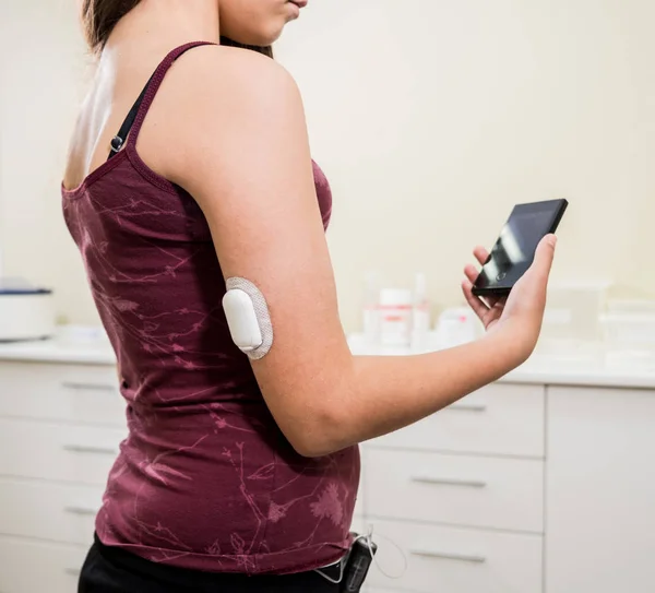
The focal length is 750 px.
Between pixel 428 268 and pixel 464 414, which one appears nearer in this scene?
pixel 464 414

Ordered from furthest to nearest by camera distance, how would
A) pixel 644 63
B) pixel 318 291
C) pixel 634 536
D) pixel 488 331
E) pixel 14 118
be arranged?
pixel 14 118 → pixel 644 63 → pixel 634 536 → pixel 488 331 → pixel 318 291

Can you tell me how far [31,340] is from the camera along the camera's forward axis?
81.9 inches

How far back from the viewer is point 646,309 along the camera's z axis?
5.94 ft

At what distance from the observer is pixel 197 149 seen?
53 centimetres

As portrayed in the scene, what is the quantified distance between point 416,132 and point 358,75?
228 mm

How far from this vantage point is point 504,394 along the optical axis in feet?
5.00

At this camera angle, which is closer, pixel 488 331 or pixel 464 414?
pixel 488 331

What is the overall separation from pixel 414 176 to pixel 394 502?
34.8 inches

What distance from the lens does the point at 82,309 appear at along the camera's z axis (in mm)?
2391

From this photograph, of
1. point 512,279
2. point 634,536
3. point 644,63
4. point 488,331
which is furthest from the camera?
point 644,63

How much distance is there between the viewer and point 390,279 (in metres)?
2.07

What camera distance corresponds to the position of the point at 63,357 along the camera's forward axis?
183 centimetres

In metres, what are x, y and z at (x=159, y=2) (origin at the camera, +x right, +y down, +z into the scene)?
(-0.14, -0.25, 0.64)

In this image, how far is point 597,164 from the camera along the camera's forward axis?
74.4 inches

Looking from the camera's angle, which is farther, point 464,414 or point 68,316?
point 68,316

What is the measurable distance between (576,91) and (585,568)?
1139mm

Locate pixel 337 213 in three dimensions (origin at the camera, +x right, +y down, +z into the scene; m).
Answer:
(0.03, -0.23, 2.11)

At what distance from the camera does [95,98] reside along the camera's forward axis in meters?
0.68

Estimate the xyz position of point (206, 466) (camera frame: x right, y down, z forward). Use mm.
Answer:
(-101, 142, 623)

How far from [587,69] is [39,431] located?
1.65 metres

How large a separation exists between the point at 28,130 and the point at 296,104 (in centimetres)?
210

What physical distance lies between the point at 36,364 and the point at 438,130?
121 cm
